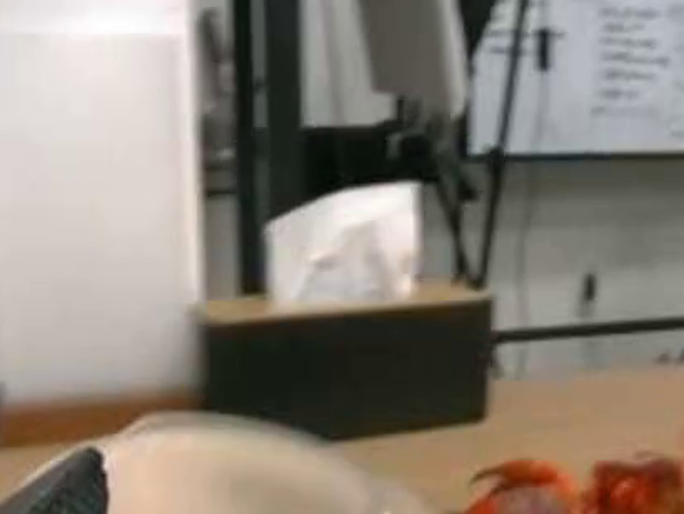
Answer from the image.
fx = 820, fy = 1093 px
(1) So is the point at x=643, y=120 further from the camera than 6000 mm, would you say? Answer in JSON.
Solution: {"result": false}
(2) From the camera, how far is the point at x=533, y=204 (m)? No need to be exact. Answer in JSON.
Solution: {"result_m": 2.98}
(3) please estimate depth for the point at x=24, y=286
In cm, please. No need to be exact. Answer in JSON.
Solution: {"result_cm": 63}
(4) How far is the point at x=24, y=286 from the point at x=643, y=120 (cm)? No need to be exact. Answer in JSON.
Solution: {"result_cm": 254}
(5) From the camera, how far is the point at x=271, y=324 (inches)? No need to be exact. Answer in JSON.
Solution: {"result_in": 24}
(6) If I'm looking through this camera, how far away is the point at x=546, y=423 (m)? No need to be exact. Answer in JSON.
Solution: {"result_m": 0.66}
